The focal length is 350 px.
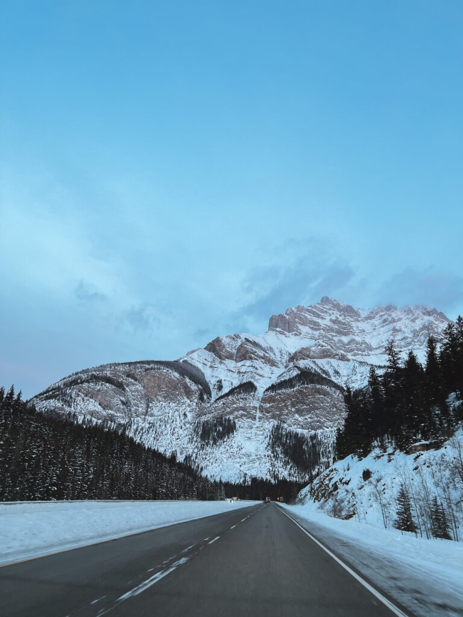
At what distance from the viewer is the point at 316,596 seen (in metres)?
6.46

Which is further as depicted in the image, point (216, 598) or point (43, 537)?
point (43, 537)

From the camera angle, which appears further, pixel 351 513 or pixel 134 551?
pixel 351 513

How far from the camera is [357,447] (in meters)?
65.1

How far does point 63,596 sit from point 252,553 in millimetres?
7371

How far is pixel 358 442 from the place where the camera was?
209 feet

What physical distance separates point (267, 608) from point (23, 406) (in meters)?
67.4

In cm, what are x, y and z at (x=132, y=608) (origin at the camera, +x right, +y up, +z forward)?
(-143, -434, 513)

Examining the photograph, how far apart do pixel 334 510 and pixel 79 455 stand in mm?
42365

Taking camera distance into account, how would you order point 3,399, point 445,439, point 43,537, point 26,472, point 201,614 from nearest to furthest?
point 201,614 → point 43,537 → point 445,439 → point 26,472 → point 3,399

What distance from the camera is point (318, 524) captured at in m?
28.9

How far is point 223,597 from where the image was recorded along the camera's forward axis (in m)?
6.02

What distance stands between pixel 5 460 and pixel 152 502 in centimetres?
1988

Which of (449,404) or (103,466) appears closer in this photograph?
(449,404)

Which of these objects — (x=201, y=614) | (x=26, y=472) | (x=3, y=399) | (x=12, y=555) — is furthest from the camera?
(x=3, y=399)

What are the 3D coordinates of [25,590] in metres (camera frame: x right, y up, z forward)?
(-3.44, -4.71, 5.92)

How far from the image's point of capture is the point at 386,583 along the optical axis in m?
7.86

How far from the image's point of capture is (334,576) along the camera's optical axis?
838 cm

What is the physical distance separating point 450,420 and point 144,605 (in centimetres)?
4718

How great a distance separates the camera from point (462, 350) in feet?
167

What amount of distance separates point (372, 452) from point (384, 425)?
7.12 m

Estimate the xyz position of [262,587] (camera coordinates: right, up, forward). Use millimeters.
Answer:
(609, -5467, 6953)

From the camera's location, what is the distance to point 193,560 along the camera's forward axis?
9.56 meters
